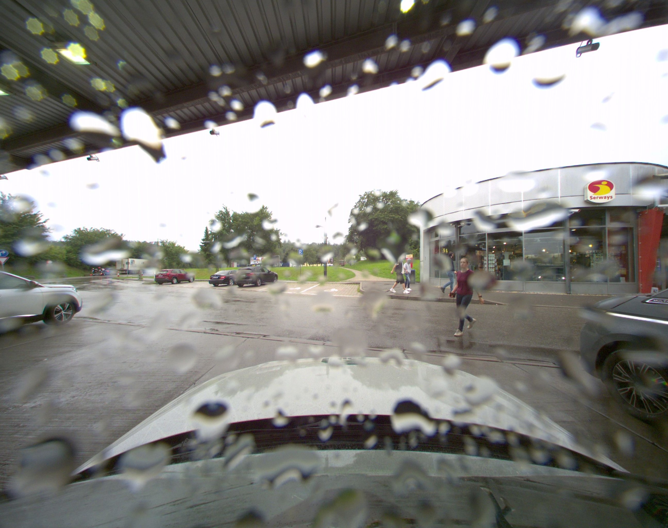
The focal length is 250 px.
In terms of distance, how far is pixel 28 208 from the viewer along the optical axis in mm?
40862

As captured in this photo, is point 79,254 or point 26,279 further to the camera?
point 79,254

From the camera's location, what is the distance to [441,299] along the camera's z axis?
9972mm

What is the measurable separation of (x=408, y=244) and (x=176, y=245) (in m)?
66.4

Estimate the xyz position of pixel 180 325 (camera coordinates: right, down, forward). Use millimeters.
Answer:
(-4168, 1626, 6569)

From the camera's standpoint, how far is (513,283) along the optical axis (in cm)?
1185

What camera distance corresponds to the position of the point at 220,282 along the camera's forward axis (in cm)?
2140

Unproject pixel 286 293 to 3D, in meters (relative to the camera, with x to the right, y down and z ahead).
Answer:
(-2.97, 1.75, 14.16)

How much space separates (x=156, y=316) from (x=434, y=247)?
605 inches

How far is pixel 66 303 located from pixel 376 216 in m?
37.7

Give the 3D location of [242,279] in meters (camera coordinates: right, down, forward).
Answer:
(-7.61, 1.32, 19.85)

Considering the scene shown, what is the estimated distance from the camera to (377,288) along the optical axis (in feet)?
46.7

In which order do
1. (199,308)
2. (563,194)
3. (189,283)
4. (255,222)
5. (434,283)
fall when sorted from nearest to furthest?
(199,308)
(563,194)
(434,283)
(189,283)
(255,222)

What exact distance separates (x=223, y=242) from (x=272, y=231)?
33.3ft

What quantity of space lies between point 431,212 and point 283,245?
4465 cm

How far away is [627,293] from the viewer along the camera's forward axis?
8.64ft

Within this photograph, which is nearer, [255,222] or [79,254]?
[255,222]

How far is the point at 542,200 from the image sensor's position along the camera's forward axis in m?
11.0

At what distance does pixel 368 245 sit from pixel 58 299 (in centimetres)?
4687

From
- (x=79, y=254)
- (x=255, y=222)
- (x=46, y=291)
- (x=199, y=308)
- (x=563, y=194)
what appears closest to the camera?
(x=46, y=291)

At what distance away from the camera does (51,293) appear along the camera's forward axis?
21.2ft

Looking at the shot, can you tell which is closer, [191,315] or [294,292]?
[191,315]

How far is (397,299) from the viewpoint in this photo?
34.5ft
